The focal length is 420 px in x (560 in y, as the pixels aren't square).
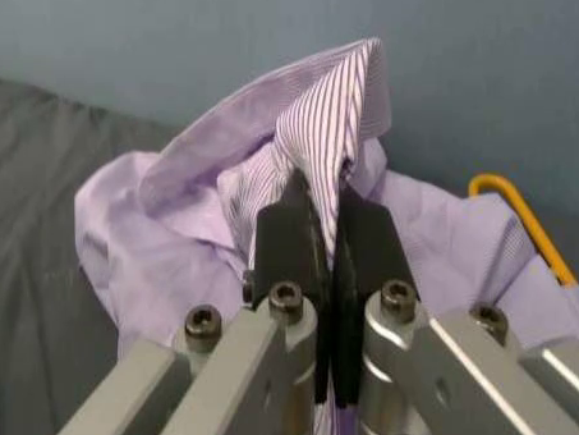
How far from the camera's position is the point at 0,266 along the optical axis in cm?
41.0

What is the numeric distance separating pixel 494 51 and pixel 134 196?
0.411 m

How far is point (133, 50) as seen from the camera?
0.667m

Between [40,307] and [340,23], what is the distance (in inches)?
16.26

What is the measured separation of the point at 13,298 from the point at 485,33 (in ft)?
1.752

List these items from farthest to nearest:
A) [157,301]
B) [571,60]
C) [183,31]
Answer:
[183,31] → [571,60] → [157,301]

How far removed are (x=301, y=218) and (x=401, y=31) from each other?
1.434 ft

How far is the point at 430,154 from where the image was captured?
0.562m

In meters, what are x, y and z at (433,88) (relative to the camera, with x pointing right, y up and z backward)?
(0.180, 0.120, -0.520)

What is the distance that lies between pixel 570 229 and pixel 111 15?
26.90 inches

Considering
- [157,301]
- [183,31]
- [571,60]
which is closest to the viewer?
[157,301]

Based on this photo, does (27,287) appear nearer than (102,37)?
Yes

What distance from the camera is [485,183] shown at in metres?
0.497

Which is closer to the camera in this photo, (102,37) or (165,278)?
(165,278)

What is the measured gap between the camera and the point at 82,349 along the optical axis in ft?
1.139

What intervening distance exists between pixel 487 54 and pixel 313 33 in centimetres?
21.1

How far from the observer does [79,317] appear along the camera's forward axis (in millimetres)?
366

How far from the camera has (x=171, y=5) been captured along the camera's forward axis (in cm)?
60.5

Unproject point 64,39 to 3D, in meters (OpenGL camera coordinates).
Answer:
(-0.399, 0.237, -0.711)

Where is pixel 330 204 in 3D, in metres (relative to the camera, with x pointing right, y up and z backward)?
(0.012, 0.003, -0.120)

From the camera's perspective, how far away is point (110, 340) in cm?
34.9

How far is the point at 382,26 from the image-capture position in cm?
50.7

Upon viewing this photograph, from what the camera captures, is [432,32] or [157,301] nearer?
[157,301]
